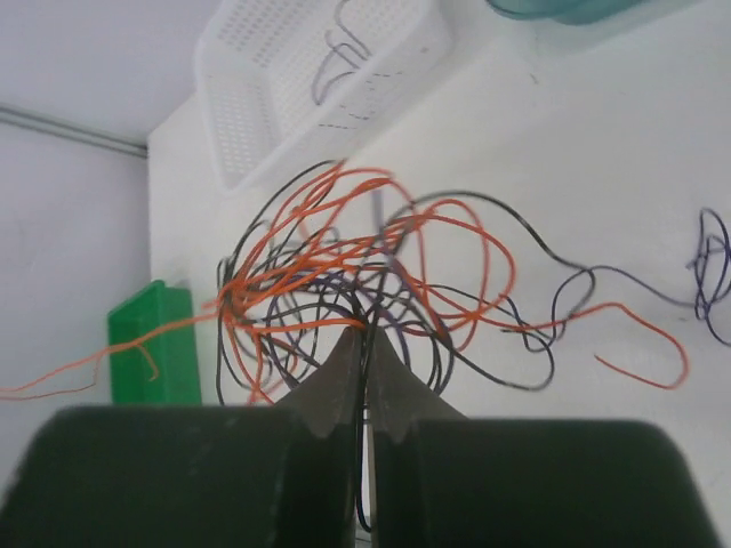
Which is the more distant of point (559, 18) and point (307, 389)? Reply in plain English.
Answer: Between point (559, 18) and point (307, 389), the one lying at greater depth is point (559, 18).
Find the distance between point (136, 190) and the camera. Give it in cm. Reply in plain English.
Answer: The depth of point (136, 190) is 101.4 cm.
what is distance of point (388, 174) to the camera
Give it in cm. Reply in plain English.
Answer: Measured from the camera, point (388, 174) is 53.0 cm away.
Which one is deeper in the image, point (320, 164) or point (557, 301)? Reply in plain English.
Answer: When point (557, 301) and point (320, 164) are compared by camera distance, the farther is point (320, 164).
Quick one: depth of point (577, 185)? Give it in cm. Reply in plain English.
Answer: Point (577, 185) is at a depth of 39.9 cm.
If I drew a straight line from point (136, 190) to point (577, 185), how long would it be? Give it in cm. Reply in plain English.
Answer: The distance of point (136, 190) from point (577, 185) is about 95.4 cm.
